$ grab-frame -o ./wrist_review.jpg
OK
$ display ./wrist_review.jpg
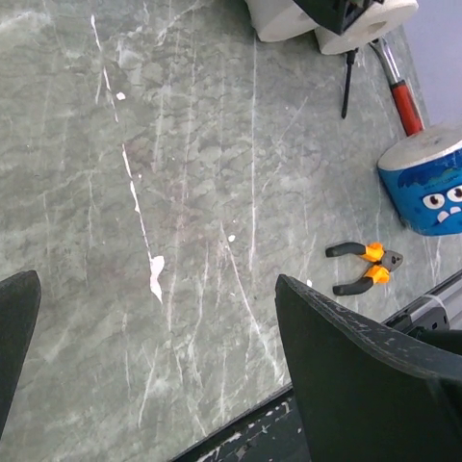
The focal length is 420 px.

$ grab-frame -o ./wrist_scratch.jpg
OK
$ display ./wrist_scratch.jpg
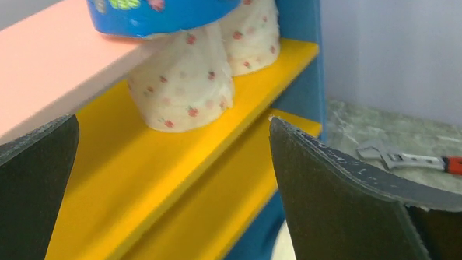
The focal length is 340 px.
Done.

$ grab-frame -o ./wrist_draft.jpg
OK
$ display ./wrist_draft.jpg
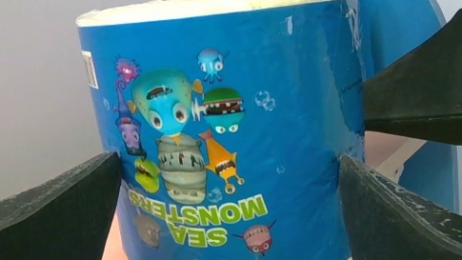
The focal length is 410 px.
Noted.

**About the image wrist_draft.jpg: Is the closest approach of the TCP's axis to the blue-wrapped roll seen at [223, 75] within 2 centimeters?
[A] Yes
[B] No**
B

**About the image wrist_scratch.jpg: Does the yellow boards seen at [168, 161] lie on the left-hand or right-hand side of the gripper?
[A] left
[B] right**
A

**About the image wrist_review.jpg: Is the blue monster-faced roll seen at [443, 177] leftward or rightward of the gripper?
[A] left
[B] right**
B

